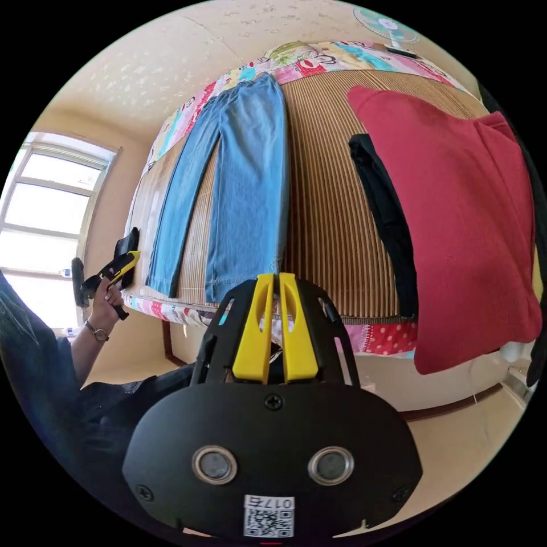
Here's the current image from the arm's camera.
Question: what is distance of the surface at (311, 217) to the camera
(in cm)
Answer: The surface at (311, 217) sits about 26.1 centimetres away.

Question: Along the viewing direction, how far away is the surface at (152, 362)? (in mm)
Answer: I'd estimate 1312 millimetres.

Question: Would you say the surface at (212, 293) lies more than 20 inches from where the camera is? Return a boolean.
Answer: False

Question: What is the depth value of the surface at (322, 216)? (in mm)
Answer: The camera is 253 millimetres from the surface at (322, 216).

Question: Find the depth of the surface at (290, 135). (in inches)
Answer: 11.5 inches or so.

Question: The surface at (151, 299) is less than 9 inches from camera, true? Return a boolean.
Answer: False

